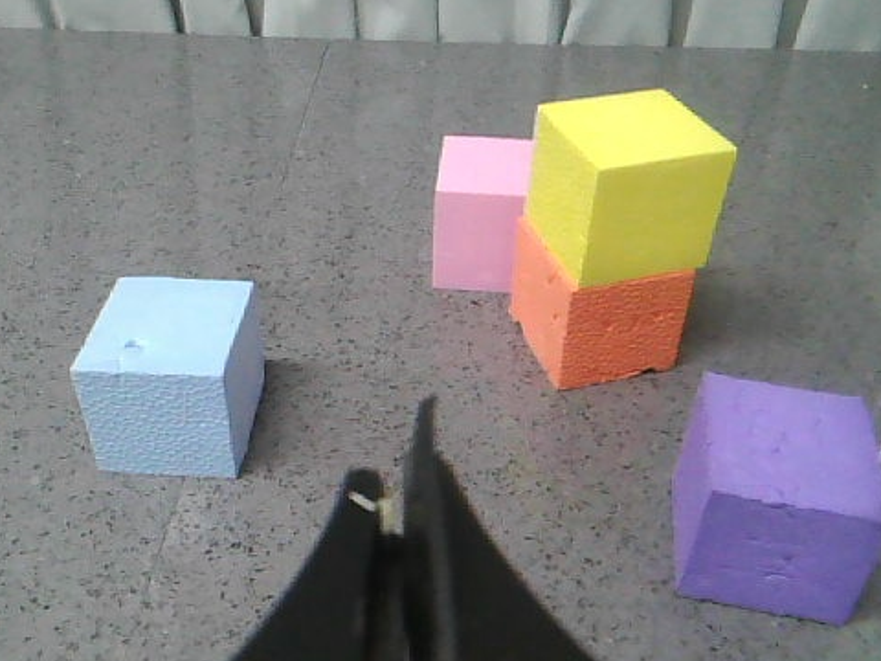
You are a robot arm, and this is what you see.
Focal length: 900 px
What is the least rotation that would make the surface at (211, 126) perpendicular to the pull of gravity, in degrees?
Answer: 0 degrees
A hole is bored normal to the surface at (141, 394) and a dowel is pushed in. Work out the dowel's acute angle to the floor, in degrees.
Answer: 0 degrees
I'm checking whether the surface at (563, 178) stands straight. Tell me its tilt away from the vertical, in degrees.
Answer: 0 degrees
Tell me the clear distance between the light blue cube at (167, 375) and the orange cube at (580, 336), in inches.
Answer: 5.0 inches
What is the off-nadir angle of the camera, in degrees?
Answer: 50 degrees
